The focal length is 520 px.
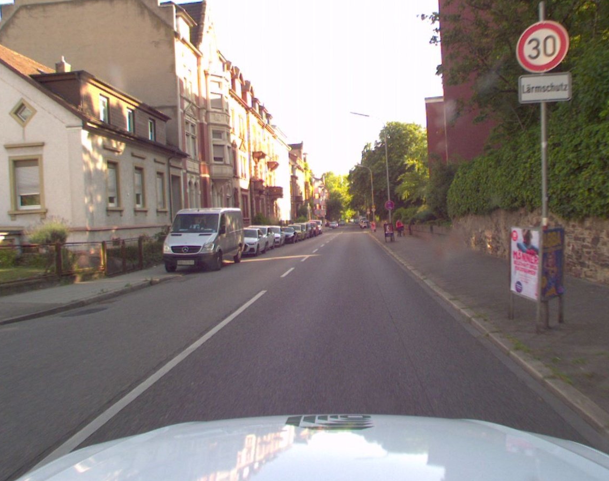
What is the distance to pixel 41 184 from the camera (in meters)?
20.7

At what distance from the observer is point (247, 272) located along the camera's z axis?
1740 cm

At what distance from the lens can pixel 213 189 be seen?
38720 millimetres

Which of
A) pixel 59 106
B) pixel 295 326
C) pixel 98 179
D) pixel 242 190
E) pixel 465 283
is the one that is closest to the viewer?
pixel 295 326

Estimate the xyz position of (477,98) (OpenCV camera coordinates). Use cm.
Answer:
(429, -348, 1256)

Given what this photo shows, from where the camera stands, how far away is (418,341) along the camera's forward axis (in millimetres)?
6653

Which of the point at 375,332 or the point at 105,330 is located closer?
the point at 375,332

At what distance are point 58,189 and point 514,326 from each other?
18875 mm

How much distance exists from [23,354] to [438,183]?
2366 cm

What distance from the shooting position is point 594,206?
9008 millimetres

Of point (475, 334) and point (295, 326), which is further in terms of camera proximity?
point (295, 326)

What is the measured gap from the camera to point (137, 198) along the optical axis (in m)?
26.4

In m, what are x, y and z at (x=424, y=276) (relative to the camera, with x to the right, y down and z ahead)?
(3.02, 0.89, 13.02)

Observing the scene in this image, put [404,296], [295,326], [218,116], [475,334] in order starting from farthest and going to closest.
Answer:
[218,116]
[404,296]
[295,326]
[475,334]

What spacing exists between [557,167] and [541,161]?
970 millimetres

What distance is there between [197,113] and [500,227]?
25.2m

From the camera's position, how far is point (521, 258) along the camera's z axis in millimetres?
6708

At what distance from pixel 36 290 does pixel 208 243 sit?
241 inches

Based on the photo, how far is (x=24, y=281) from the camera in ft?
47.1

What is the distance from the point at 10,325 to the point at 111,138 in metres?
14.8

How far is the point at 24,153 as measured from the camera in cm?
2074

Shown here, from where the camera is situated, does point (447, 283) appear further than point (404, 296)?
Yes

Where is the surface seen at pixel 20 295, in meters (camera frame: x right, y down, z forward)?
(-6.90, 1.31, 12.98)
